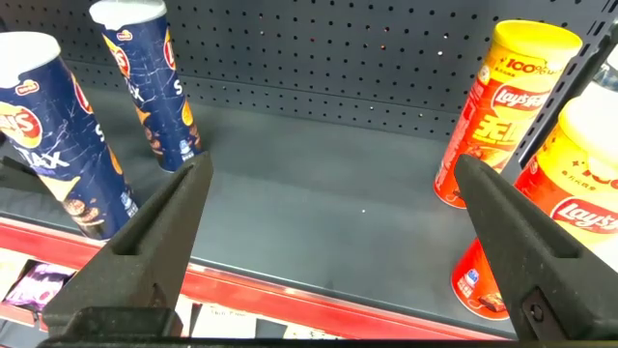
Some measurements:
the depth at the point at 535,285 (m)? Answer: 0.078 m.
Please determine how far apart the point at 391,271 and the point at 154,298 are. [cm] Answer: 29.7 cm.
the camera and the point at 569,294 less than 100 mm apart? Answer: Yes.
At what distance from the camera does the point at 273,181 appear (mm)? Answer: 425 mm.
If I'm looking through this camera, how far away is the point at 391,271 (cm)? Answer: 33.5 cm.
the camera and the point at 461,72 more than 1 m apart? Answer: No.
